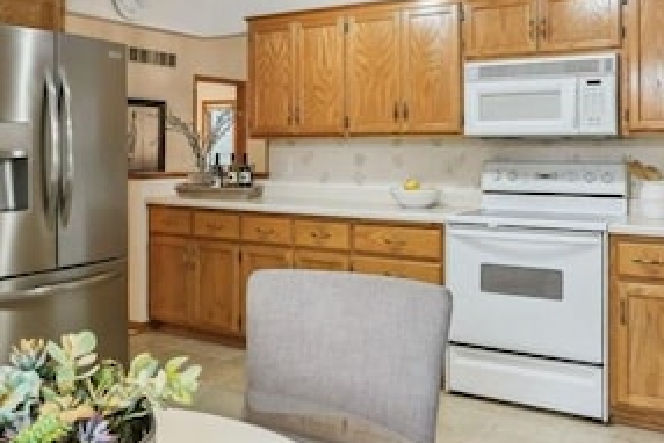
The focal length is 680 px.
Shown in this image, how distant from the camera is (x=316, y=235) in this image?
12.6 ft

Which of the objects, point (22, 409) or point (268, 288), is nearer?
point (22, 409)

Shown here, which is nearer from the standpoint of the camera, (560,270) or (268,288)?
(268,288)

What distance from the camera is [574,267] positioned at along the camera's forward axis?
3144mm

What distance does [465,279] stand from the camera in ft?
11.2

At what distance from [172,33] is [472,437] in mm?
3243

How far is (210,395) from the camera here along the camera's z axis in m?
1.65

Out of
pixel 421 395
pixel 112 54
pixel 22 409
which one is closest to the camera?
pixel 22 409

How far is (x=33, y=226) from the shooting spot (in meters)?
2.83

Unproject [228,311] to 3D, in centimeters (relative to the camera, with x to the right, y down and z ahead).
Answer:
(-64, 54, 419)

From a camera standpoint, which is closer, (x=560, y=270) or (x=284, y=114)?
(x=560, y=270)

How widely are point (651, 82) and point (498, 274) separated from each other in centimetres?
118

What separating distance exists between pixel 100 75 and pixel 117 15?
4.09 feet

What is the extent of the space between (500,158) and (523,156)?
13 cm

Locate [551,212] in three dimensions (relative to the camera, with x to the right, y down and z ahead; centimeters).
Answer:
(111, -6, 354)

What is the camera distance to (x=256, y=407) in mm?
1593

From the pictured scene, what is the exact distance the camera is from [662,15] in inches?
127

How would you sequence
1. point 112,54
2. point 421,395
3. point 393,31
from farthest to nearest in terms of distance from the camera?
1. point 393,31
2. point 112,54
3. point 421,395

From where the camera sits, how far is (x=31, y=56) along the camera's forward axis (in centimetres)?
276

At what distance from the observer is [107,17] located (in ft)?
13.4

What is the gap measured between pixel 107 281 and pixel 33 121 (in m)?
0.84

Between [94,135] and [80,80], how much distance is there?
0.26 metres

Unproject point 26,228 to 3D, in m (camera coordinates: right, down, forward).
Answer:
(-1.29, 0.02, 2.81)
